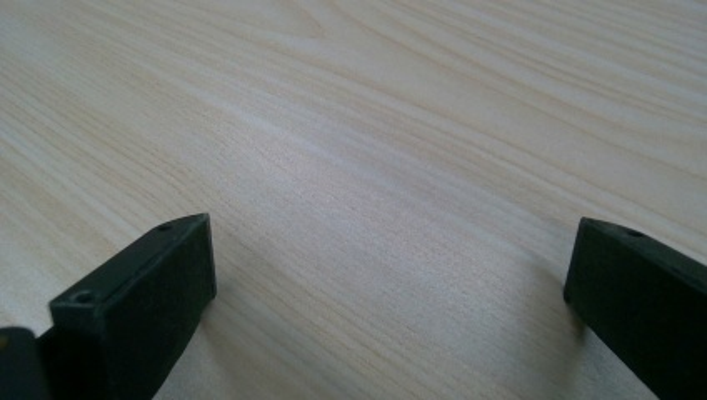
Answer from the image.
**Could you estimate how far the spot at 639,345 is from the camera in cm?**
6.5

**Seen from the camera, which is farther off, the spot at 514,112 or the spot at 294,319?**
spot at 514,112

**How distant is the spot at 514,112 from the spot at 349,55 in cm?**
6.4

